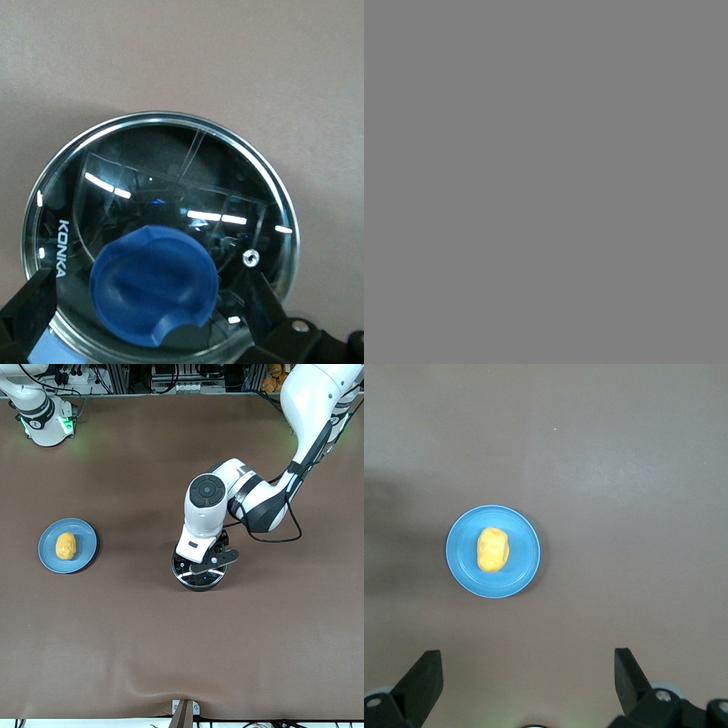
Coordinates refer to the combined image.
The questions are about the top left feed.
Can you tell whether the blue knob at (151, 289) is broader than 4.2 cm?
yes
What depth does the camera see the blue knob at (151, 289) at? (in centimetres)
15.7 cm
